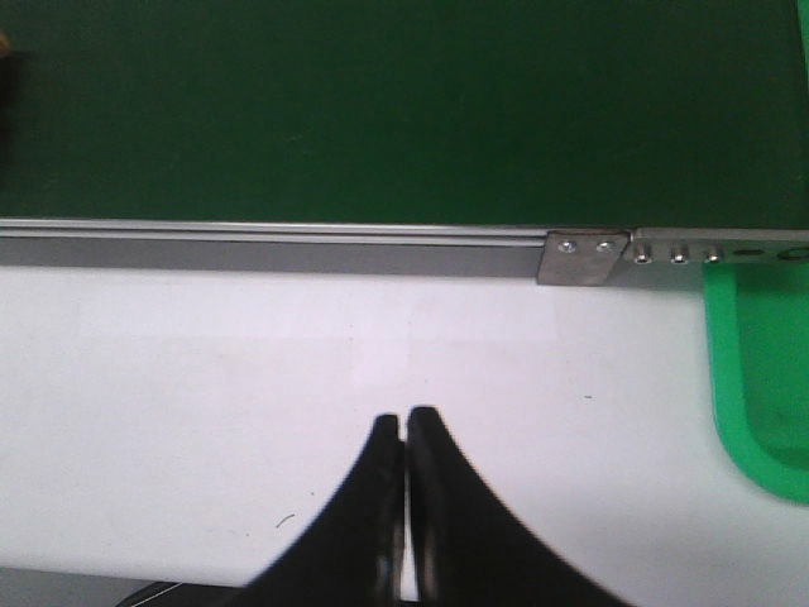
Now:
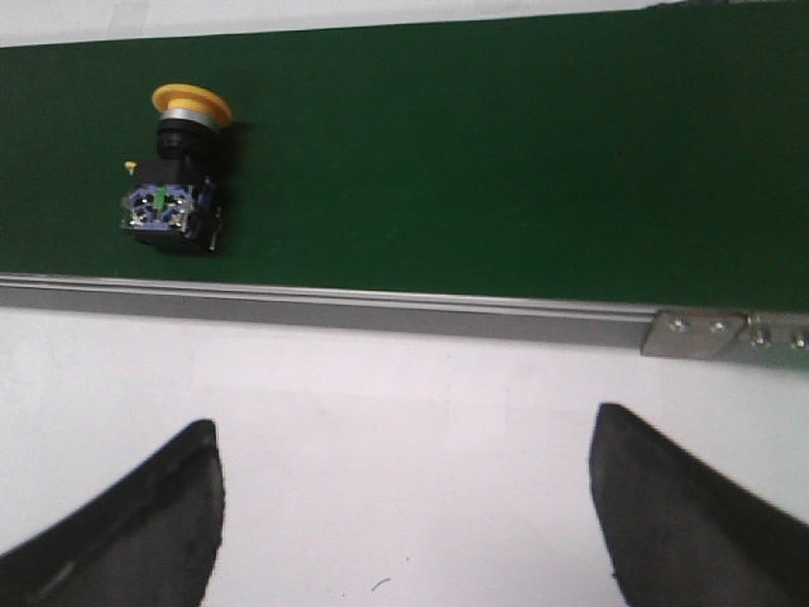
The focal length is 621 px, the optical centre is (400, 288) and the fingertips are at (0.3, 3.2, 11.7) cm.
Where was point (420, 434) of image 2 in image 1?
[323, 372]
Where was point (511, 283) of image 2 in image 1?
[406, 210]
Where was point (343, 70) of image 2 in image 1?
out of view
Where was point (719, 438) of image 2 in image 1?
[609, 359]
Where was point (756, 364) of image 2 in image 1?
[644, 288]
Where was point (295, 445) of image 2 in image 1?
[192, 392]
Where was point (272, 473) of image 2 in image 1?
[169, 421]
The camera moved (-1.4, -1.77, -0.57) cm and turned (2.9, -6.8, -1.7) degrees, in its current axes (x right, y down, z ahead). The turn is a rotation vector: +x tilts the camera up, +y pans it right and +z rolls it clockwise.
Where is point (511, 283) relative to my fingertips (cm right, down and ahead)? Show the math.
In image 1: (406, 210)
Lens distortion: small
Without the rotation = (406, 210) rotated by (-2.9, 6.8, 1.7) degrees = (482, 243)
Disparity in y = 243 - 283 = -40 px
Pixels from centre = 243 - 288 = -45 px
Depth = (focal length · move down - pixels from centre · move ahead) / disparity = (621 · (-1.77) - (-45) · (-0.57)) / (-40) = (-1099.17 - 25.65) / (-40) = -1124.82 / (-40) = 28.1 cm
Right of the camera = (x - centre x) · depth / focal length = (511 - 400) · 28.1 / 621 = 5.0 cm
Down from the camera = (y - centre y) · depth / focal length = (283 - 288) · 28.1 / 621 = -0.2 cm
From the fingertips = (right, down, depth) - fingertips = (5.0, -0.2, 28.1) - (0.3, 3.2, 11.7) = (4.7, -3.4, 16.4) cm
Between the fingers? no
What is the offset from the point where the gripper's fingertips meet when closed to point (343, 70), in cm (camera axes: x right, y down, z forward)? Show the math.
In image 1: out of view, so can't triangulate
Depth by eye ≈ 33.7 cm
Right of the camera = (x - centre x) · depth / focal length = (343 - 400) · 33.7 / 621 = -3.1 cm
Down from the camera = (y - centre y) · depth / focal length = (70 - 288) · 33.7 / 621 = -11.8 cm
From the fingertips = (right, down, depth) - fingertips = (-3.1, -11.8, 33.7) - (0.3, 3.2, 11.7) = (-3.4, -15.0, 22.0) cm
Between the fingers? no
